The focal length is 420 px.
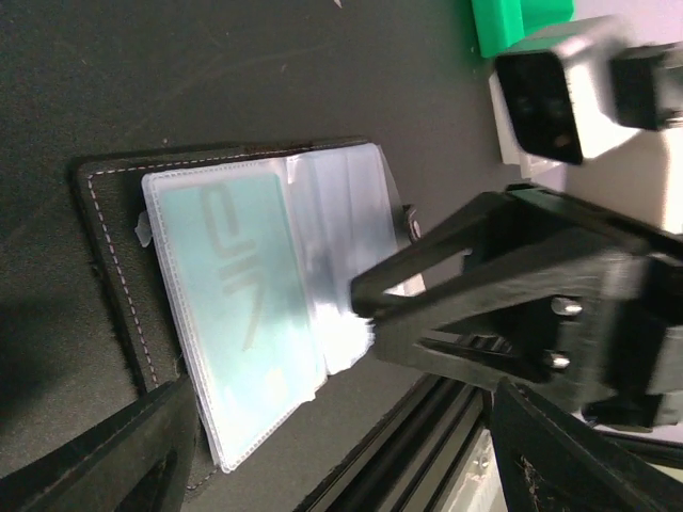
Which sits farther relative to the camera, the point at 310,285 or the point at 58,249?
the point at 310,285

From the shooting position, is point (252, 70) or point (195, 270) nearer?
point (195, 270)

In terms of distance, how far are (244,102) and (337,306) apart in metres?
0.09

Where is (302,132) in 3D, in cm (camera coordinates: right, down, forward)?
(-1.8, -5.6, 18.4)

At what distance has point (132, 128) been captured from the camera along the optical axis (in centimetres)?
12.0

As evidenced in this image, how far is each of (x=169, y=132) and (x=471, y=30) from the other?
378 millimetres

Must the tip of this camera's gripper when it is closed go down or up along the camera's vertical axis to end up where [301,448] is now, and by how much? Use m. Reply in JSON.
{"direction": "down", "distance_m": 0.047}

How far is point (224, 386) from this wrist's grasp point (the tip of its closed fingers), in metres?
0.06

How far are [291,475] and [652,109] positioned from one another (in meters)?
0.18

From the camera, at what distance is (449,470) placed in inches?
12.10

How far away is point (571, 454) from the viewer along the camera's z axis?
0.06 meters

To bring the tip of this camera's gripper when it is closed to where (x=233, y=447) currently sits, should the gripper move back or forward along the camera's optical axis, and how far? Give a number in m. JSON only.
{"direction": "forward", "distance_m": 0.041}

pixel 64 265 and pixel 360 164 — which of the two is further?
pixel 360 164

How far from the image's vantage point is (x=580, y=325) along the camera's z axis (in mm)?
139

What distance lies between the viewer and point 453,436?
31.3cm

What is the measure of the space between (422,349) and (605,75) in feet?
0.35

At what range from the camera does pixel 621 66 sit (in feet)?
0.41

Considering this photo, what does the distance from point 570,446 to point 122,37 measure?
0.477 feet

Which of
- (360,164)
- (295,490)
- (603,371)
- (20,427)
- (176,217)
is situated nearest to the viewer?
(20,427)

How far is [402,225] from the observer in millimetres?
244

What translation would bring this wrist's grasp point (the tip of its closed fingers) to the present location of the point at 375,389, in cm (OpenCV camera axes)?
(1.7, 3.8, 13.1)

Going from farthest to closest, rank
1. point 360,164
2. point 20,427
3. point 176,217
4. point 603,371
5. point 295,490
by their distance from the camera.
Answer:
point 360,164 → point 295,490 → point 603,371 → point 176,217 → point 20,427

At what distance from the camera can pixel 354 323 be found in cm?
20.0

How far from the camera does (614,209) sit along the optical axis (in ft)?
0.52

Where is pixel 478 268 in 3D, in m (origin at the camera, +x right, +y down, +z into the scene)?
(0.046, 0.003, 0.142)

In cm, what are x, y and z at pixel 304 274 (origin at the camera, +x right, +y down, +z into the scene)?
(-1.6, 0.6, 17.3)

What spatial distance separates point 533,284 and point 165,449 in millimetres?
112
